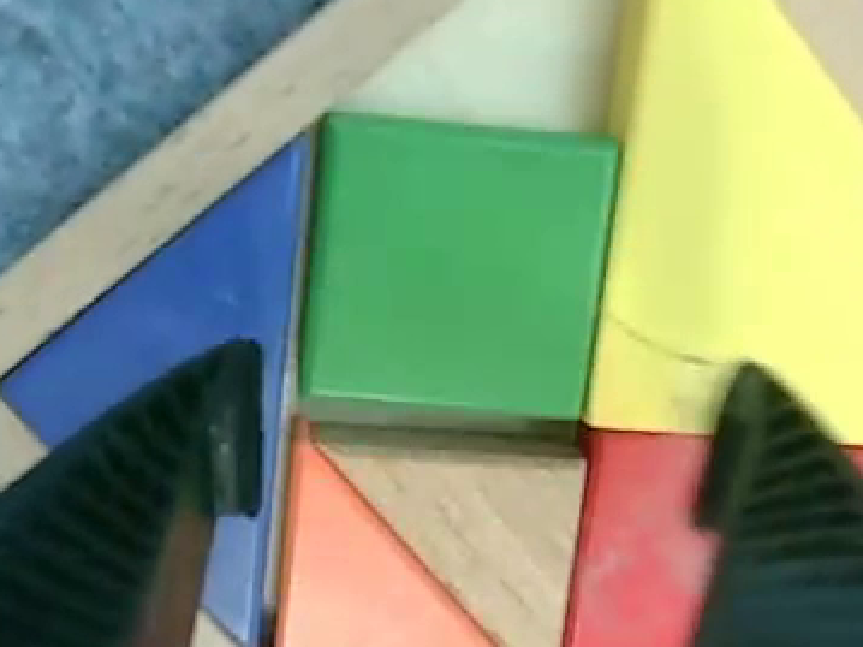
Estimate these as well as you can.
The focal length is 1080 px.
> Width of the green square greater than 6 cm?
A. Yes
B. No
B
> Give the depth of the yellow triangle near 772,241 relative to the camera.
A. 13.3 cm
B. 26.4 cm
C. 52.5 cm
A
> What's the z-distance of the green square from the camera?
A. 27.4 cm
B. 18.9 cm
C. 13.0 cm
C
